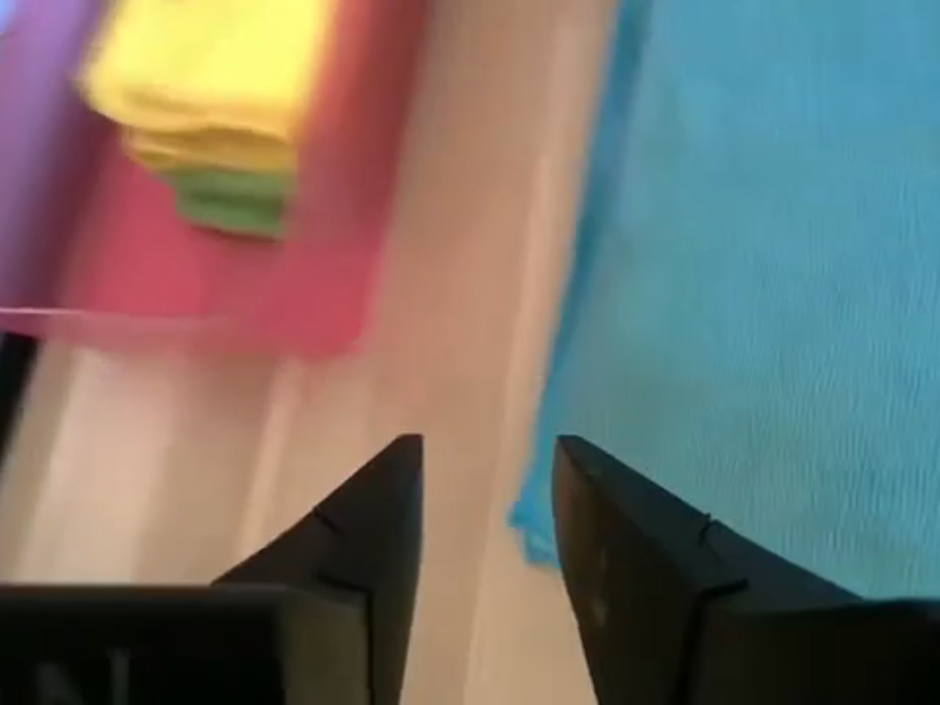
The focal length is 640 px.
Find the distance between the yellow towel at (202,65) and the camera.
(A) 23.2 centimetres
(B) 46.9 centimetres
A
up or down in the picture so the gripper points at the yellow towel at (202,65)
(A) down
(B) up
B
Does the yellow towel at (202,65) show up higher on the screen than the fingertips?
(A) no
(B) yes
B
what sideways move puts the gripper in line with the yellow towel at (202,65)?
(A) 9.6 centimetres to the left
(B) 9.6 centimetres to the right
A
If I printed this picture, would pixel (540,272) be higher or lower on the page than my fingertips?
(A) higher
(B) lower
A
